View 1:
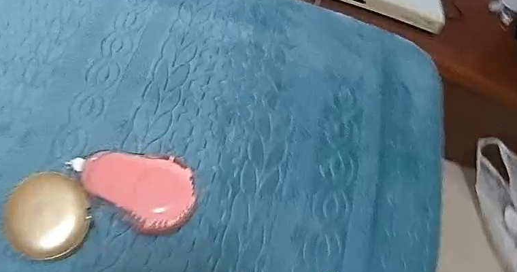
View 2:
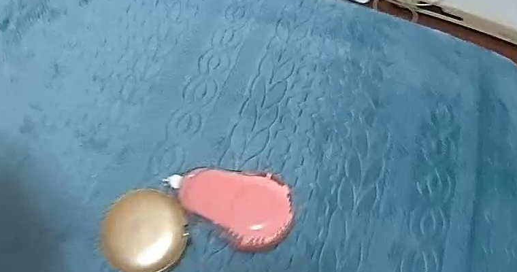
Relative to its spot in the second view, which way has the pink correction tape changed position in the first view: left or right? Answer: left
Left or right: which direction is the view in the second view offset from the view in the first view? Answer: left
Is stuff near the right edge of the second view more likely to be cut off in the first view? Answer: no
